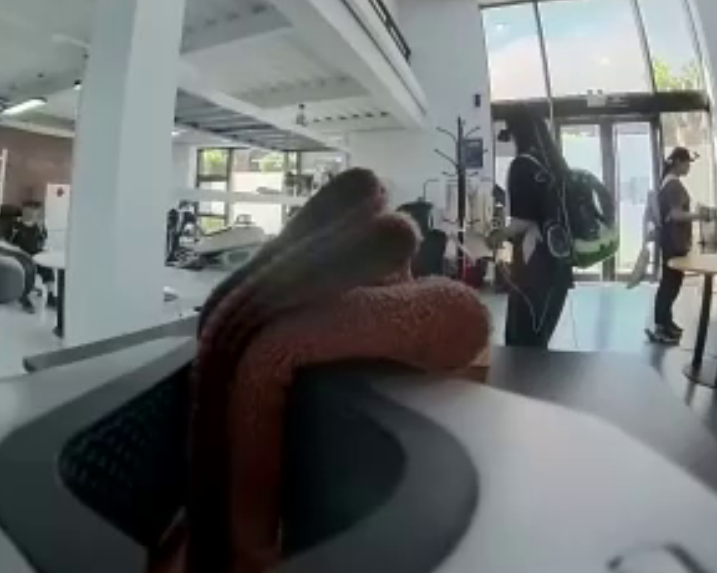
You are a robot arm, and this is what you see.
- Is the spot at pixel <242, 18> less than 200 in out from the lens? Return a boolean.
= true
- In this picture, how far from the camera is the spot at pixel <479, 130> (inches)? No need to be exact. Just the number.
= 248
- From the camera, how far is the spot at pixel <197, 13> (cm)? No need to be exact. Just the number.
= 250
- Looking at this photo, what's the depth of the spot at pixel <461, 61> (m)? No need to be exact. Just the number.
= 6.11
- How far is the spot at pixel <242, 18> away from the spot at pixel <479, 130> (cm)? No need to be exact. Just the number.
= 485
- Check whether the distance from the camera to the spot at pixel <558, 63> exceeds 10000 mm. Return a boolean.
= false
